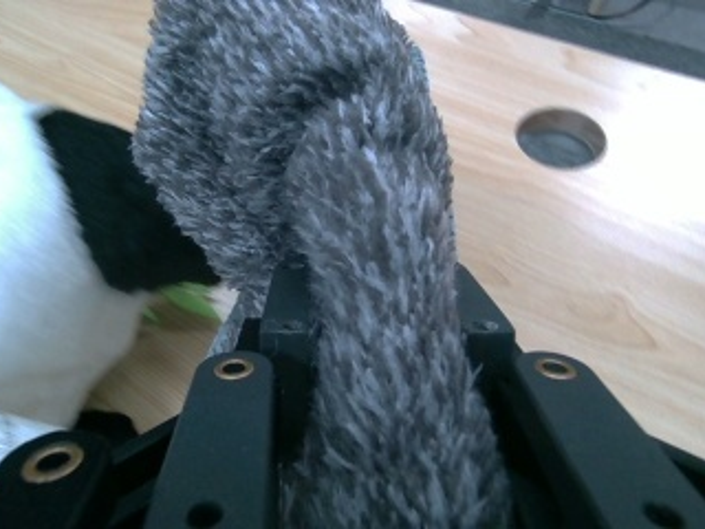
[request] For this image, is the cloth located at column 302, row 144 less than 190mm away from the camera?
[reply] Yep
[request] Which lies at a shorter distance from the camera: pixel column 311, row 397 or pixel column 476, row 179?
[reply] Pixel column 311, row 397
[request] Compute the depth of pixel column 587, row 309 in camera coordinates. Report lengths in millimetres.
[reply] Roughly 229mm
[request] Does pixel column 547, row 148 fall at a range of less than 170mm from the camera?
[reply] Nope
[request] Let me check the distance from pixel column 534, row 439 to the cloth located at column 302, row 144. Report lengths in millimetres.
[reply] Roughly 64mm
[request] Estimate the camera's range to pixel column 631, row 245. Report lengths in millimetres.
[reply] Roughly 245mm
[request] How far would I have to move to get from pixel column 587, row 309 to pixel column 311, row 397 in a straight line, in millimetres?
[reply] Roughly 191mm
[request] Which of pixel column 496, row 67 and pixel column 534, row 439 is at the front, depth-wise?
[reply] Pixel column 534, row 439
